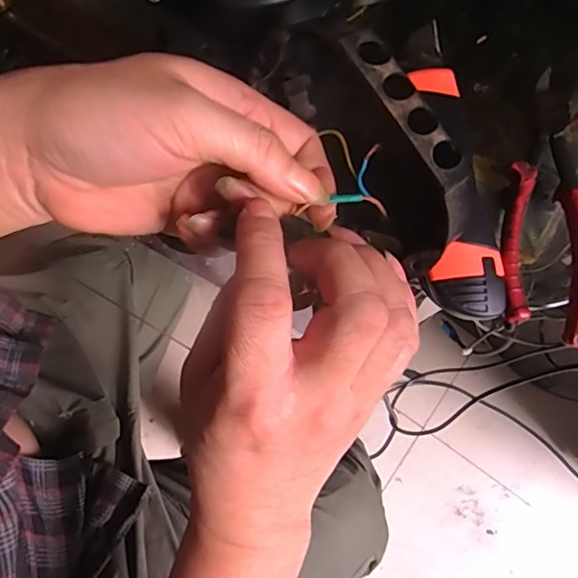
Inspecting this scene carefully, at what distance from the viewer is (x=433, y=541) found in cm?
106.0

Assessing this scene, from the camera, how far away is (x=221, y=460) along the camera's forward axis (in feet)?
0.73

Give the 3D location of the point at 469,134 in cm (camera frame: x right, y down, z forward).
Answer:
(10.6, -9.0, 30.8)

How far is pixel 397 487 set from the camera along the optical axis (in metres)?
1.07

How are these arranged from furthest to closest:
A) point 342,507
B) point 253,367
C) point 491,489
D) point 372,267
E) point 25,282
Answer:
point 491,489
point 25,282
point 342,507
point 372,267
point 253,367

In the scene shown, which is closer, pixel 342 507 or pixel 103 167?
pixel 103 167

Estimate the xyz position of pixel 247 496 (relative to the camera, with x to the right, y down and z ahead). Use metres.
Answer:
(-0.019, 0.094, 0.235)

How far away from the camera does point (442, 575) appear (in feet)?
3.46

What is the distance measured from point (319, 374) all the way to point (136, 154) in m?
0.11

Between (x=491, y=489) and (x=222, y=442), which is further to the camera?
(x=491, y=489)

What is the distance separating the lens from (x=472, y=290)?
10.49 inches

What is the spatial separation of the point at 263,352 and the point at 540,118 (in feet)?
0.71

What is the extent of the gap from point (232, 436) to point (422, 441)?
3.157ft

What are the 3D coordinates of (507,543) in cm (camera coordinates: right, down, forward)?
(45.6, 53.0, 107.7)

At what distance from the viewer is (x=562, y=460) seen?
1.11 meters

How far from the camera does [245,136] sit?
0.684ft

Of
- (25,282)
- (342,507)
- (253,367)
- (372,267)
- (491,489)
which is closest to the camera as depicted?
(253,367)

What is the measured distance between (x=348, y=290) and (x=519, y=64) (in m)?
0.22

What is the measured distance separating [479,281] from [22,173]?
0.22m

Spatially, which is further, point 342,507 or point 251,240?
point 342,507

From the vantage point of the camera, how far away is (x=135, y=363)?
1.774ft

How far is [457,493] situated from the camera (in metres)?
1.08

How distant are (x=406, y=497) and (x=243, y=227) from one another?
1.00 m
